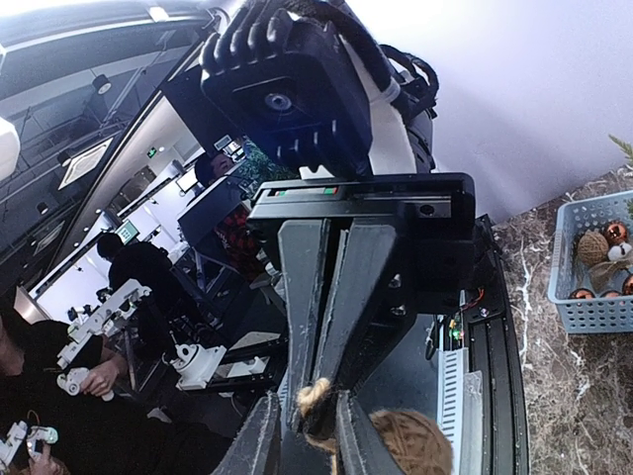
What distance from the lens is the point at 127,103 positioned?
147.33 inches

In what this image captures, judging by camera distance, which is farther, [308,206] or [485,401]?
[485,401]

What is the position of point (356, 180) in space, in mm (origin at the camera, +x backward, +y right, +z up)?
(-142, 21, 24)

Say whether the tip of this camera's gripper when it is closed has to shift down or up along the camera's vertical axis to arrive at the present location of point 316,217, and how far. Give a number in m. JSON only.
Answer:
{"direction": "up", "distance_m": 0.060}

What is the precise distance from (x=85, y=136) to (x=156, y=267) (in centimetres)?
257.4

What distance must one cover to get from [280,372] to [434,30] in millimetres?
801

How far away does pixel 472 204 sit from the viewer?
122 millimetres

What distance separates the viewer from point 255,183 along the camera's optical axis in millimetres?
803

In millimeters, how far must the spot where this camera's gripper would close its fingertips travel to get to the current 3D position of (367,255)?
54

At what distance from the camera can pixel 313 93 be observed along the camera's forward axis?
0.08 m

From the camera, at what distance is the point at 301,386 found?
0.348ft

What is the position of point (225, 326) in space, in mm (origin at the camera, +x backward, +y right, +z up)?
(-3129, -792, -850)

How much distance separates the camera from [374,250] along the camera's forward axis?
0.12m

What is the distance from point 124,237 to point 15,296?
129.9 cm

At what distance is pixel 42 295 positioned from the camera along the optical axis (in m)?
2.41

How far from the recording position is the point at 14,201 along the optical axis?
10.398 feet

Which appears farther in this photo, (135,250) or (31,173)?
(31,173)

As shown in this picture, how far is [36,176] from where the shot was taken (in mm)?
3314

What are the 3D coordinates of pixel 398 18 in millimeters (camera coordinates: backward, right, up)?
(-543, 174, 421)

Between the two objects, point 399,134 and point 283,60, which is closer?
point 283,60

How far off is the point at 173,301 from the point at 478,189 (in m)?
2.67

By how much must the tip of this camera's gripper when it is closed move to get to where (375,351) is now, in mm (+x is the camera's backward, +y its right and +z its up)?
(-45, 29, 3)

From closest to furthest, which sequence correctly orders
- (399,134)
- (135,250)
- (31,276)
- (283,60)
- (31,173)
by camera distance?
1. (283,60)
2. (399,134)
3. (135,250)
4. (31,173)
5. (31,276)

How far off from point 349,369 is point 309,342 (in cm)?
2.3

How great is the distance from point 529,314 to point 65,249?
5763 mm

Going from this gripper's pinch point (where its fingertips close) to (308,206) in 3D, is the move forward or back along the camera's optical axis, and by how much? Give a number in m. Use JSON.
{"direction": "forward", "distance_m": 0.044}

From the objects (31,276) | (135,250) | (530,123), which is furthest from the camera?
(31,276)
